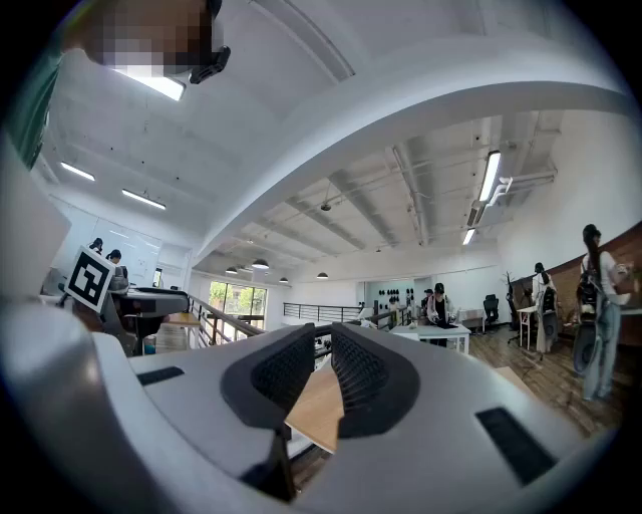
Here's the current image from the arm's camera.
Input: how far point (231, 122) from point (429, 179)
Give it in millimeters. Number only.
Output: 3799
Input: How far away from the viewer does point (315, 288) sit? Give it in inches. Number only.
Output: 315.9
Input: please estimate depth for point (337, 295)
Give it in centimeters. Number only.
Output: 745.0
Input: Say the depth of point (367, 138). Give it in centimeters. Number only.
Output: 82.5
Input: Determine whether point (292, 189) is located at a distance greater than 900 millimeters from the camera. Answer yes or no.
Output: Yes.
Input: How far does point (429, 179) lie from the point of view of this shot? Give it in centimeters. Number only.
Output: 259.7
